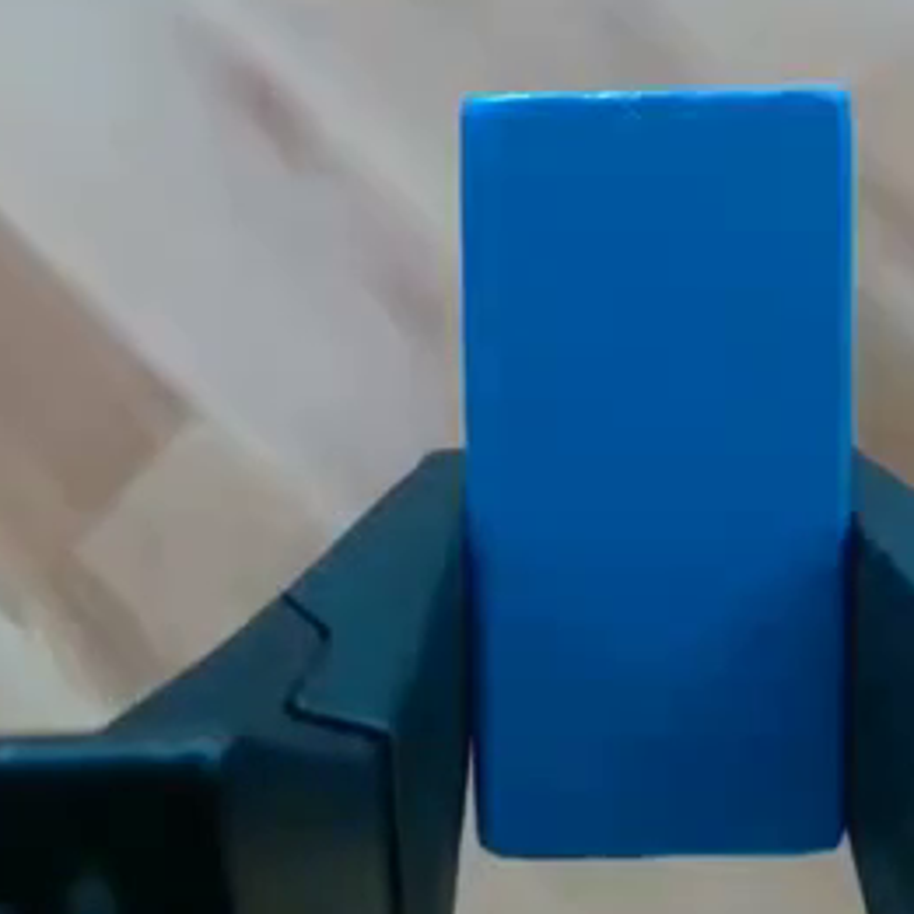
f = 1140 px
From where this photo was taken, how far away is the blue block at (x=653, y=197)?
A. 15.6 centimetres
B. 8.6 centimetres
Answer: B. 8.6 centimetres
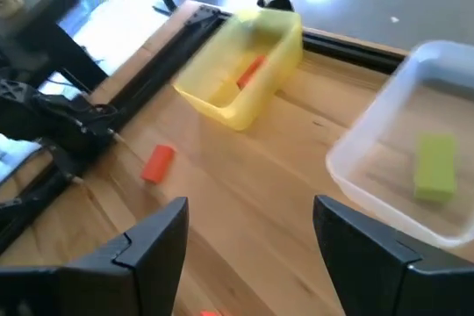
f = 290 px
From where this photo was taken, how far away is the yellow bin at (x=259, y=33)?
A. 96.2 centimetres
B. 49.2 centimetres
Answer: B. 49.2 centimetres
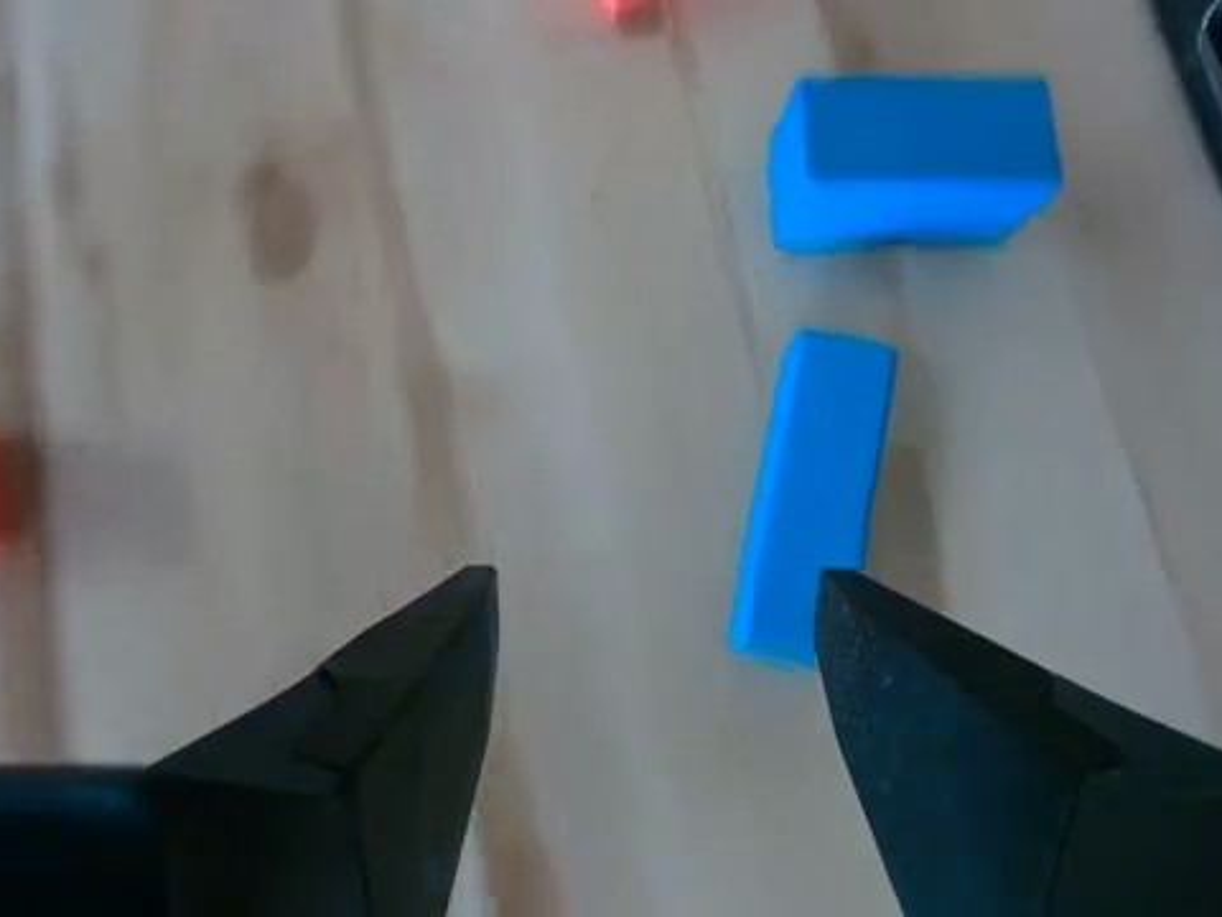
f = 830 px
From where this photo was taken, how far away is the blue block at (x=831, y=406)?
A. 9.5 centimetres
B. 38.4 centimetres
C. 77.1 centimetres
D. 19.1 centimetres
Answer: D. 19.1 centimetres
